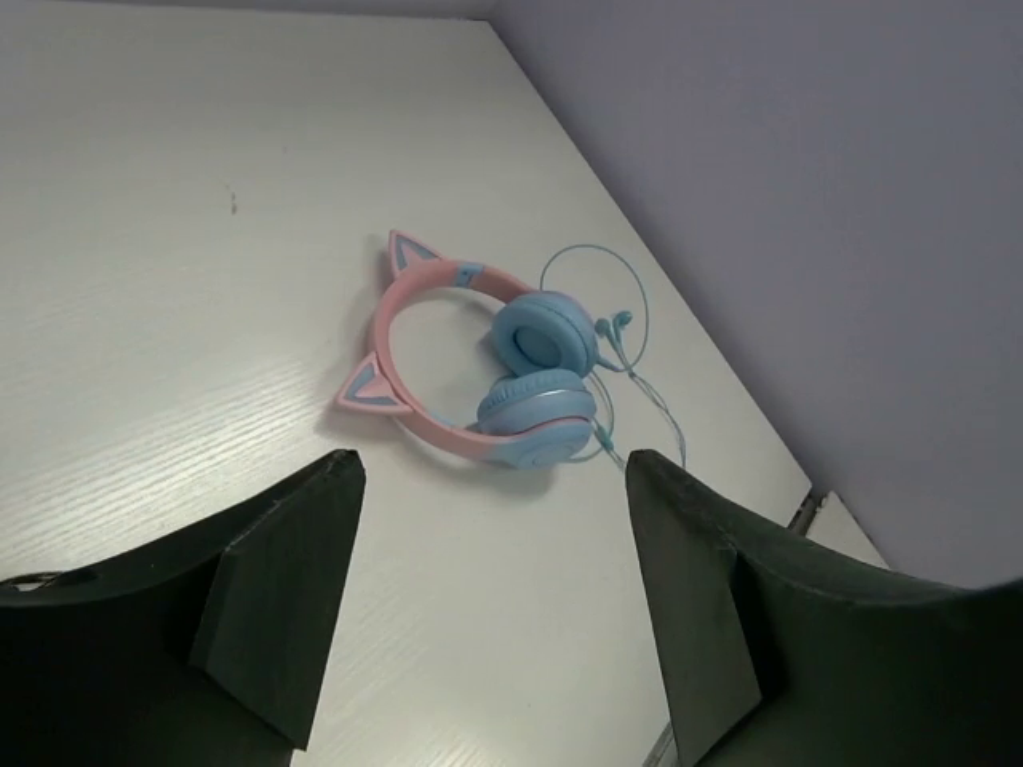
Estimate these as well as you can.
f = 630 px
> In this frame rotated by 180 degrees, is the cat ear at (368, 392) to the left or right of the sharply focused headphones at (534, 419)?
right
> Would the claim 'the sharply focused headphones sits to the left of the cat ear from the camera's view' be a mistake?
yes
